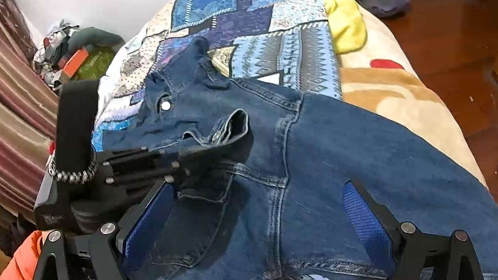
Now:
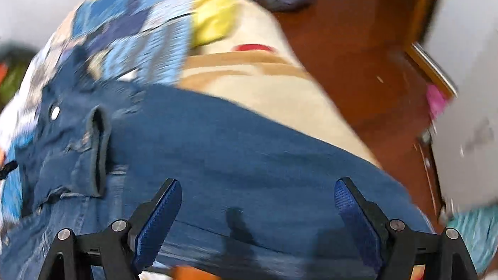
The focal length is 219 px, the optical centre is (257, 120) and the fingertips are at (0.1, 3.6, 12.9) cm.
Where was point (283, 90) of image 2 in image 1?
[429, 115]
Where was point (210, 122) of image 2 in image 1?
[388, 145]
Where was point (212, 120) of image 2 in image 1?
[390, 144]
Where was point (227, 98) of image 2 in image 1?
[401, 123]
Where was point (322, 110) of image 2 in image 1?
[455, 136]
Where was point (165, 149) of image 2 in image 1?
[333, 166]
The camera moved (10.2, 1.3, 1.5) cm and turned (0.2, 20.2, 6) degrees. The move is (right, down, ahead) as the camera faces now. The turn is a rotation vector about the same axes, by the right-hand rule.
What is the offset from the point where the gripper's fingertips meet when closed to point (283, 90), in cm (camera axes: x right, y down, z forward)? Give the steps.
Same point in image 1: (429, 115)
Lens distortion: too large to triangulate
Depth by eye ≈ 26.0 cm
Right of the camera = (x - centre x) * depth / focal length = (283 - 257) * 26.0 / 219 = 3.1 cm
Down from the camera = (y - centre y) * depth / focal length = (90 - 120) * 26.0 / 219 = -3.6 cm
From the fingertips = (right, down, depth) - fingertips = (3.1, -3.6, 26.0) - (0.1, 3.6, 12.9) = (3.0, -7.2, 13.1) cm
Between the fingers? no
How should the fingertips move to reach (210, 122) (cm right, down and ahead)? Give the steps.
Same point in image 1: (388, 145)
Lens distortion: too large to triangulate
Depth by eye ≈ 20.6 cm
Right of the camera = (x - centre x) * depth / focal length = (210 - 257) * 20.6 / 219 = -4.4 cm
Down from the camera = (y - centre y) * depth / focal length = (122 - 120) * 20.6 / 219 = 0.2 cm
From the fingertips = (right, down, depth) - fingertips = (-4.4, 0.2, 20.6) - (0.1, 3.6, 12.9) = (-4.5, -3.4, 7.7) cm
Between the fingers? no
